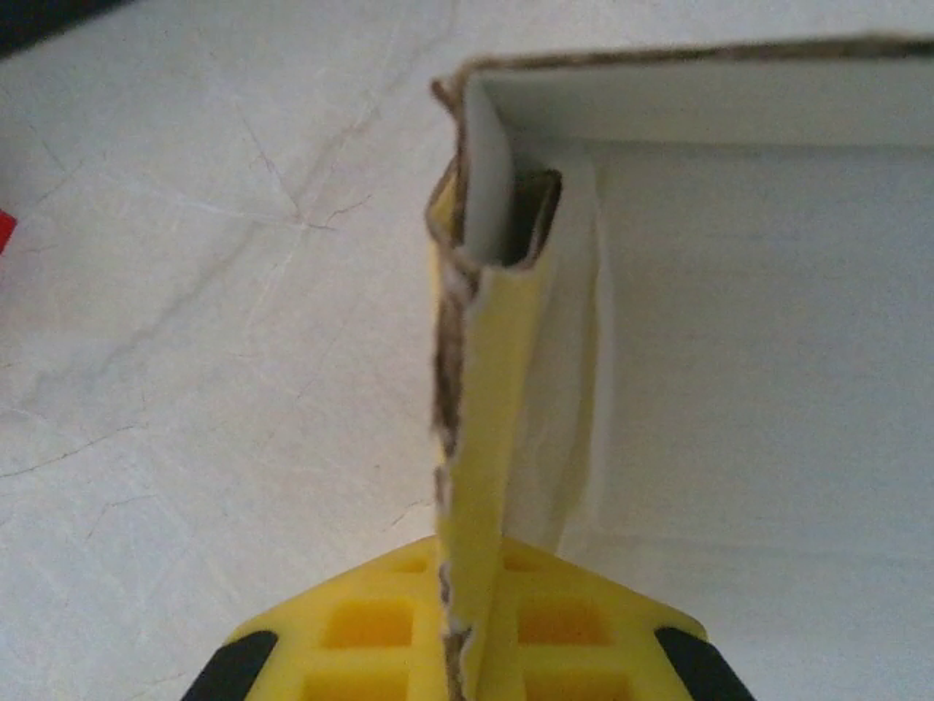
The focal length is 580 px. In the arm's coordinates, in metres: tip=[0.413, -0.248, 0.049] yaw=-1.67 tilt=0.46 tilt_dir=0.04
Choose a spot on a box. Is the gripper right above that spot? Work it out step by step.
Box: pixel (682, 237)
Going straight down, the gripper lands at: (471, 519)
Offset right in the picture ≈ 0.043 m
Offset up in the picture ≈ 0.057 m
Picture right, in the arm's axes = (cos(yaw), sin(yaw)) = (cos(-1.67), sin(-1.67)) = (-0.099, -0.995)
Picture up, in the arm's axes = (-sin(yaw), cos(yaw)) = (0.995, -0.099)
Move = offset right × picture right + offset up × picture up = 0.043 × (-0.099, -0.995) + 0.057 × (0.995, -0.099) = (0.052, -0.048) m
New position = tip + move = (0.413, -0.248) + (0.052, -0.048) = (0.465, -0.296) m
Length of the move = √(0.052² + (-0.048)²) = 0.071 m
Lined up (within 0.02 m)? 0.071 ≥ 0.02, so no
